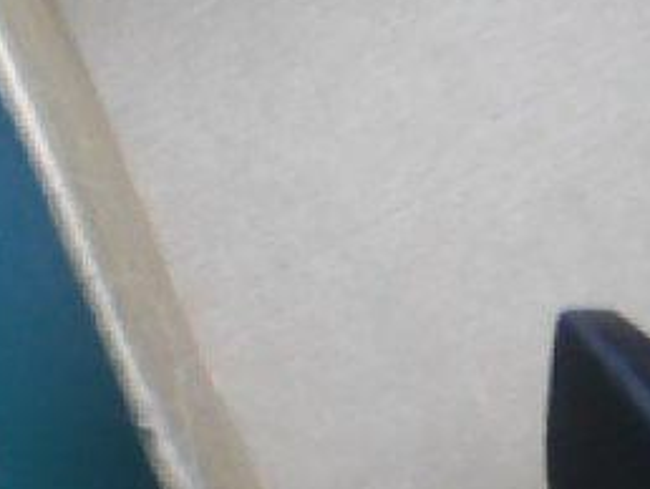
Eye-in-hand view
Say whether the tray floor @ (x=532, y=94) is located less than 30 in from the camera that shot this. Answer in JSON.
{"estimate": true}
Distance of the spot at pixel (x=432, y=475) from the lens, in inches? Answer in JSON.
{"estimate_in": 11.7}
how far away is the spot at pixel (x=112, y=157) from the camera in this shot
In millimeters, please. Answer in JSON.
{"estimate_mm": 271}
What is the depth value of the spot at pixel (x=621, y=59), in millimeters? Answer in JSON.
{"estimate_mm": 308}
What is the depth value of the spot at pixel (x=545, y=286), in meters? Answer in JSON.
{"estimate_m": 0.303}
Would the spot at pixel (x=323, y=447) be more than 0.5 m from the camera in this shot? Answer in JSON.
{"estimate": false}
